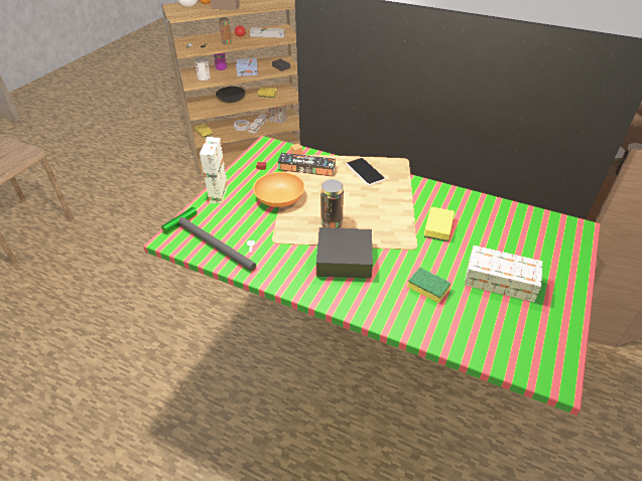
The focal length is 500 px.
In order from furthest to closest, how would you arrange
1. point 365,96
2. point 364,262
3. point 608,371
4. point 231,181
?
point 608,371 > point 365,96 > point 231,181 > point 364,262

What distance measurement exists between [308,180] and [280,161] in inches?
4.41

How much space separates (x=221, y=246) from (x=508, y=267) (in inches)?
29.09

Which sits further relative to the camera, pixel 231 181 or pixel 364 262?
pixel 231 181

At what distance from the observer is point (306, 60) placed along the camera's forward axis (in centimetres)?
188.1

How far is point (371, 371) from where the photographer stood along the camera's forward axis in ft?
6.97

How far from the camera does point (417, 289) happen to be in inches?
48.89

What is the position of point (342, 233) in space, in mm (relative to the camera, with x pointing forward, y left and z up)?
(1330, -56, 17)

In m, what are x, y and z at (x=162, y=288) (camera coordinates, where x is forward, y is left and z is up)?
(2.477, 0.783, -0.237)

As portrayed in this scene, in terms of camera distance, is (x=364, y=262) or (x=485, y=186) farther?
(x=485, y=186)

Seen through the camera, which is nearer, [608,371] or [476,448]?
[476,448]

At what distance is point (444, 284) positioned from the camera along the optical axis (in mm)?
1235

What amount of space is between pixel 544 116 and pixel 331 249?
2.910ft

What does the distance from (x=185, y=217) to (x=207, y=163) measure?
0.550 ft

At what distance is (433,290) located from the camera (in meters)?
1.22

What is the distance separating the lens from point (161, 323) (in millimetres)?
2318

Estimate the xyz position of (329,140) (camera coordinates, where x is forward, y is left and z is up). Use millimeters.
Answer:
(2069, -33, 415)

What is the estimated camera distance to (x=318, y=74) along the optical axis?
6.222 ft

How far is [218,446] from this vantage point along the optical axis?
6.209ft

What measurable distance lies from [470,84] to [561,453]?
1.39 meters

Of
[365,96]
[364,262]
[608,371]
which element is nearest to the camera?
[364,262]

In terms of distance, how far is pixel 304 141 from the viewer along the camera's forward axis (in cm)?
212.9

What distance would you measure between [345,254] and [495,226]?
470 millimetres
